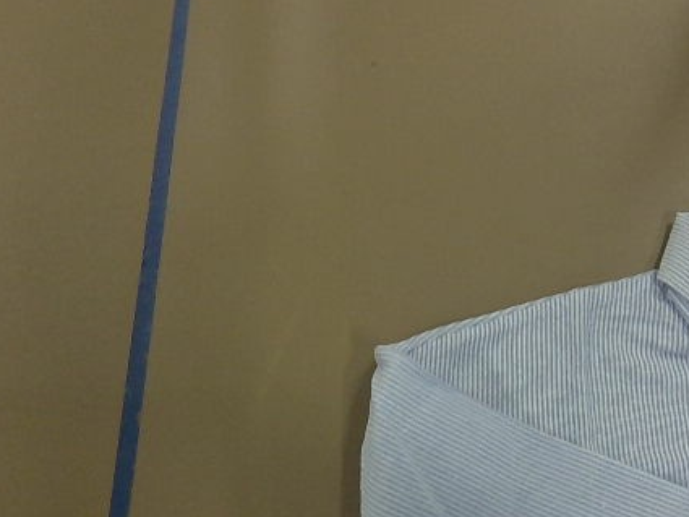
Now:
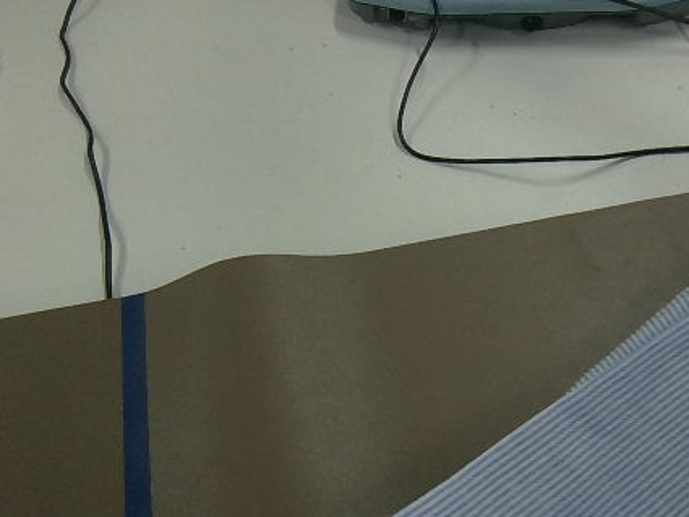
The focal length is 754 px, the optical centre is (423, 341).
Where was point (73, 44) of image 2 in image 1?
out of view
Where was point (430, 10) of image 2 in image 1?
out of view
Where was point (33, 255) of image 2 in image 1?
out of view
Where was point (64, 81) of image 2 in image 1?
out of view
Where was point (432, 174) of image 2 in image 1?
out of view
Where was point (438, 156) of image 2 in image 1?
out of view
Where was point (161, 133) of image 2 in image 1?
out of view
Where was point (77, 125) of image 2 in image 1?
out of view
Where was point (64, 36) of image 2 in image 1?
out of view
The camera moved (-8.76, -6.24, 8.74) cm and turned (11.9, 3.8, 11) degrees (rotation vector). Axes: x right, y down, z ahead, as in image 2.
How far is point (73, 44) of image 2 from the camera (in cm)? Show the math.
Same point in image 1: out of view, so can't triangulate
Depth by eye ~ 61.1 cm
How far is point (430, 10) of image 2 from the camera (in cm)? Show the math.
Same point in image 1: out of view, so can't triangulate
Depth by eye ~ 59.2 cm
